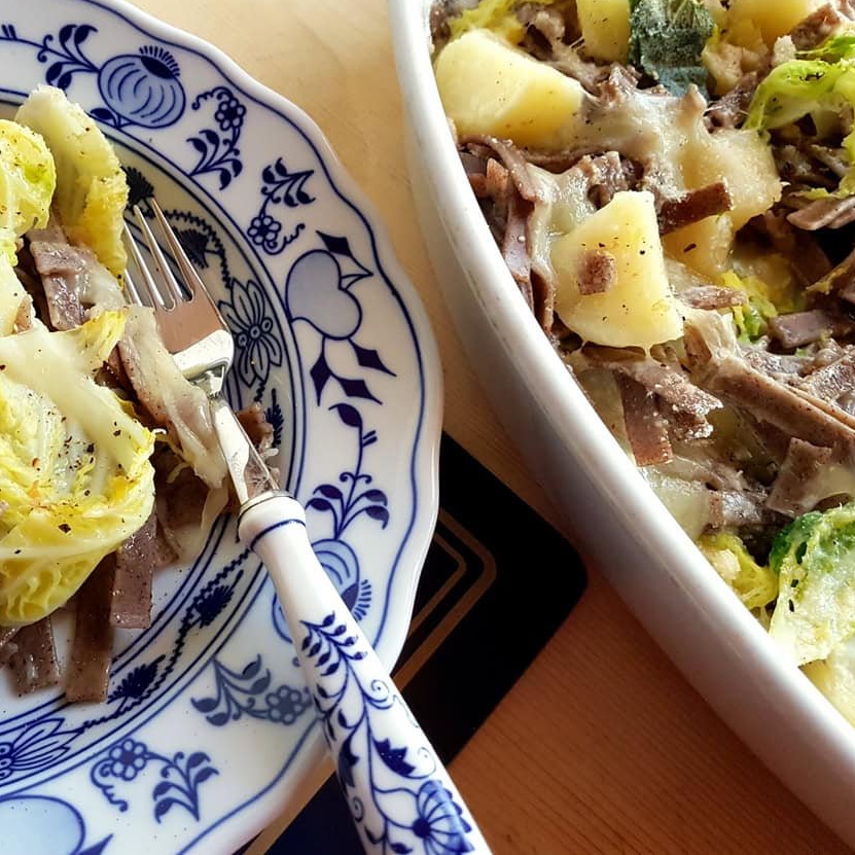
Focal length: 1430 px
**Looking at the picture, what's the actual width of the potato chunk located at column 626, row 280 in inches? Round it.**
1

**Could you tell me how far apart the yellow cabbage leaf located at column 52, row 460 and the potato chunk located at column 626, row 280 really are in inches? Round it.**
6

